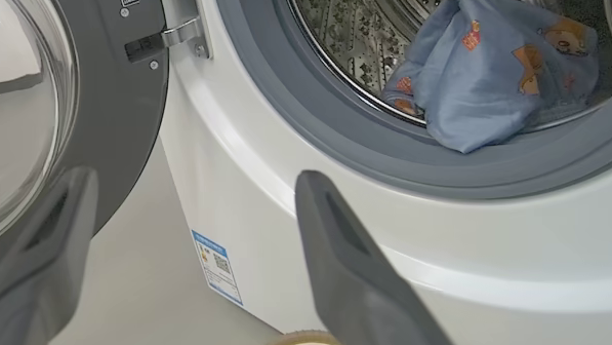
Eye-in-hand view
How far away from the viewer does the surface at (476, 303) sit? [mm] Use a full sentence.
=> The picture puts the surface at (476, 303) at a depth of 413 millimetres.
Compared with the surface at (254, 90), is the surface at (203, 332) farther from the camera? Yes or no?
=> Yes
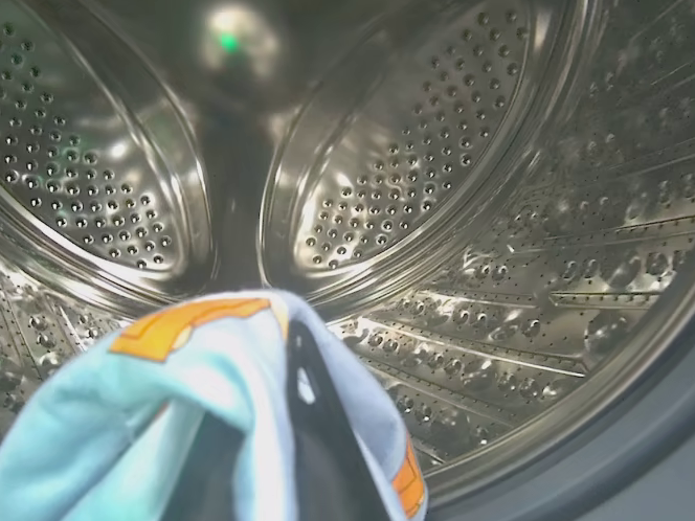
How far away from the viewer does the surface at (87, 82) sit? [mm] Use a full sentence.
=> The picture puts the surface at (87, 82) at a depth of 330 millimetres.
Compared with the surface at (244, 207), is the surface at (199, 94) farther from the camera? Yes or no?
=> No
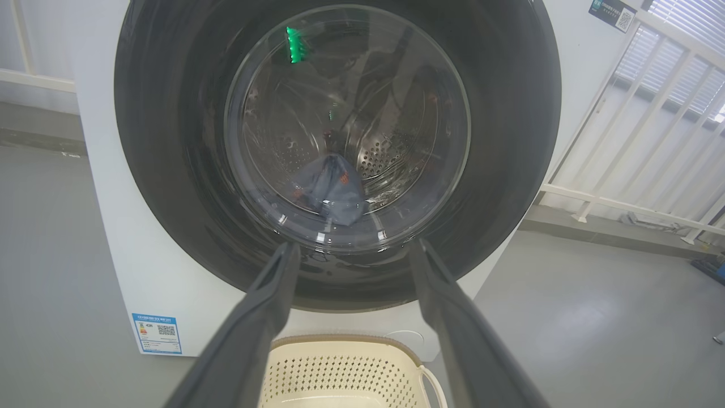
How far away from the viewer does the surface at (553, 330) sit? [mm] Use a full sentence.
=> The picture puts the surface at (553, 330) at a depth of 780 millimetres.
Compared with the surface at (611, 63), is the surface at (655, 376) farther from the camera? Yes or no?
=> Yes
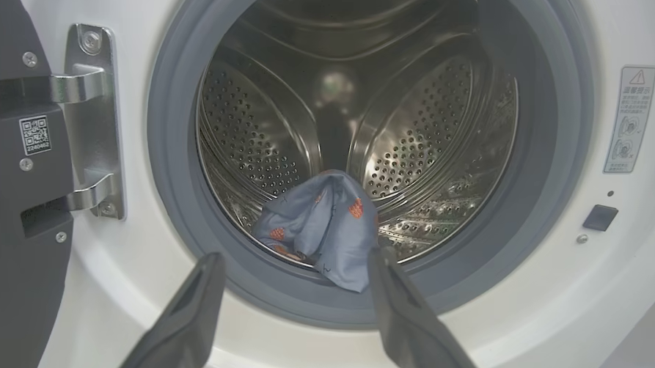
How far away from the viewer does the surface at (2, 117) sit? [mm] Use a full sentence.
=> The picture puts the surface at (2, 117) at a depth of 161 millimetres.
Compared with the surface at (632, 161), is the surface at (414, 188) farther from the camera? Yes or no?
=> Yes
